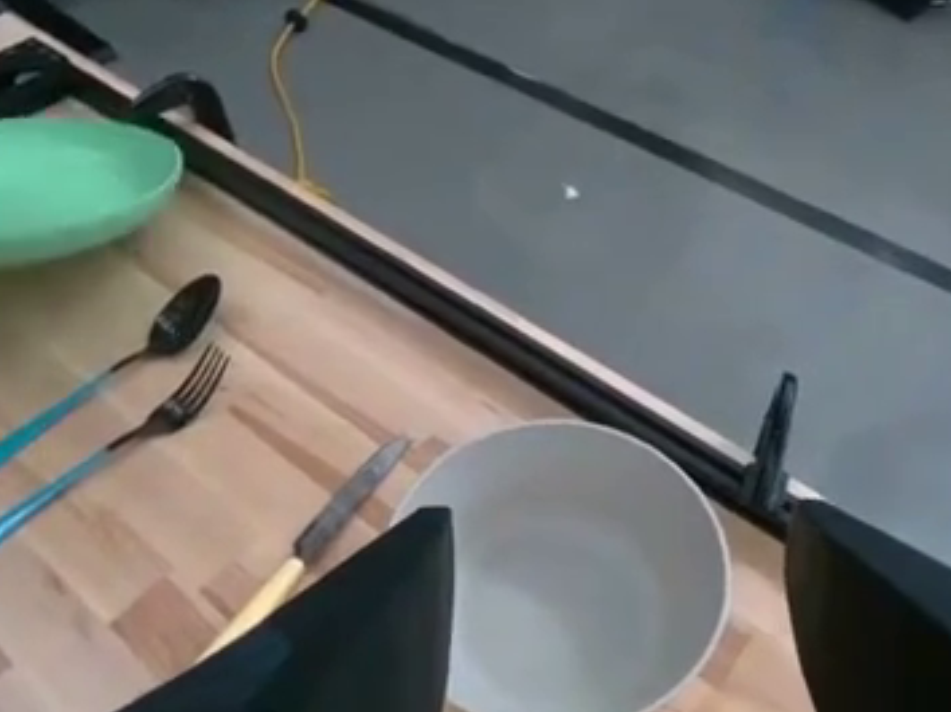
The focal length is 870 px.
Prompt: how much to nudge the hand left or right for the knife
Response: About 11.7 cm to the left.

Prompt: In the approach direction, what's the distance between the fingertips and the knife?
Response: 36.1 cm more.

